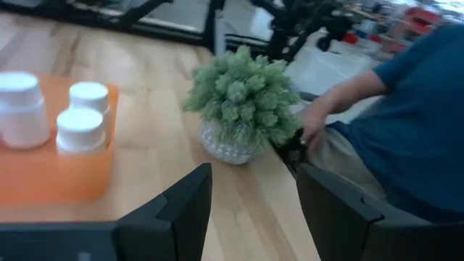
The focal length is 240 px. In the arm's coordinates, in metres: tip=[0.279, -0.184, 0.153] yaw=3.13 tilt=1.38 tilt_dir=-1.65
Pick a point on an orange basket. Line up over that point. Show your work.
Orange basket: pixel (44, 177)
Spot straight below the gripper: below the picture
Error right in the picture ≈ -0.147 m
Error up in the picture ≈ 0.074 m
Picture right, in the arm's axes = (cos(yaw), sin(yaw)) = (cos(3.13), sin(3.13)) = (-1.000, 0.012)
Picture up, in the arm's axes = (-sin(yaw), cos(yaw)) = (-0.012, -1.000)
Move = error right * picture right + error up * picture up = -0.147 * (-1.000, 0.012) + 0.074 * (-0.012, -1.000) = (0.146, -0.076) m
New position = tip + move = (0.279, -0.184) + (0.146, -0.076) = (0.425, -0.260) m
Length of the move = sqrt(0.146^2 + (-0.076)^2) = 0.165 m
Lined up before the move (within 0.02 m)? 0.165 >= 0.02, so no
